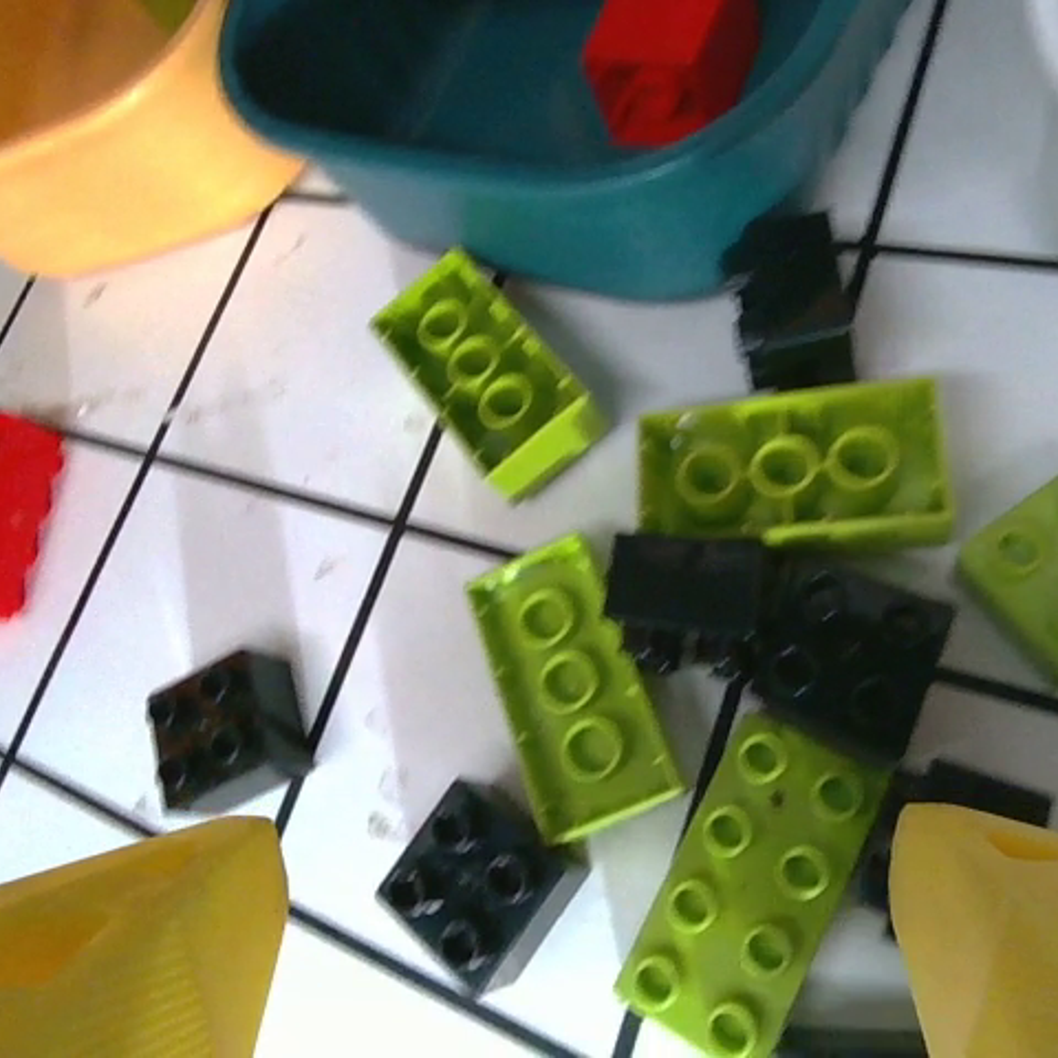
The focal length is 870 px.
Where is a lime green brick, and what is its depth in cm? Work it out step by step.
Pixel: (596, 759)
Edge pixels: (514, 560), (616, 820)
Size in pixels = √((616 - 514)² + (820 - 560)²) = 279 px
Actual size ≈ 6.4 cm
Depth = focal length × actual size / size in pixels = 870 × 6.4 / 279 = 20.0 cm
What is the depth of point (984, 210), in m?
0.209
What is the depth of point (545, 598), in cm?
20.3
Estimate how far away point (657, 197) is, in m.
0.172
